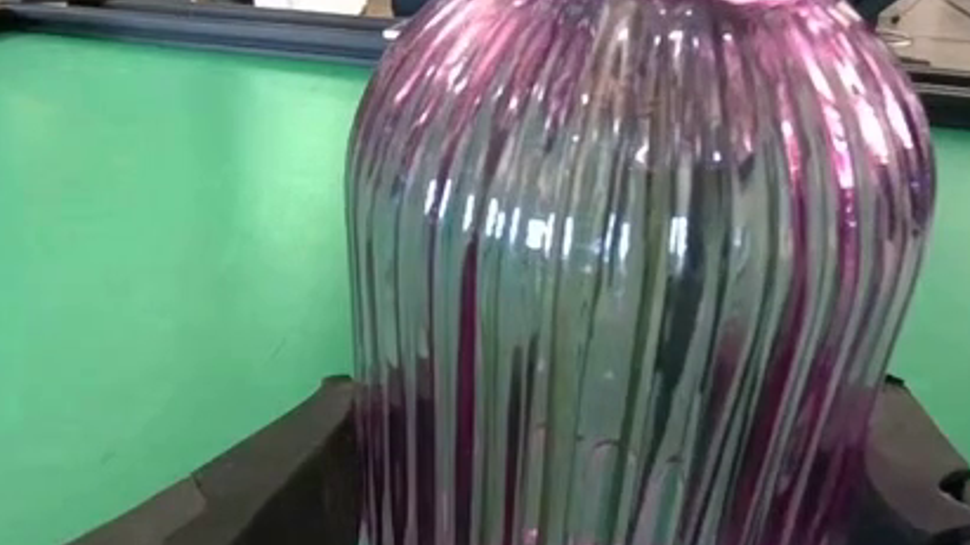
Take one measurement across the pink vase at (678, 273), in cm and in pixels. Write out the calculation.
True size ~ 5.9 cm
Edges: (350, 273), (919, 273)
Size in the image = 919 - 350 = 569 px
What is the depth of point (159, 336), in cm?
20.1
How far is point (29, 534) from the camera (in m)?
0.141
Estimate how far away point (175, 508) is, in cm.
6.8
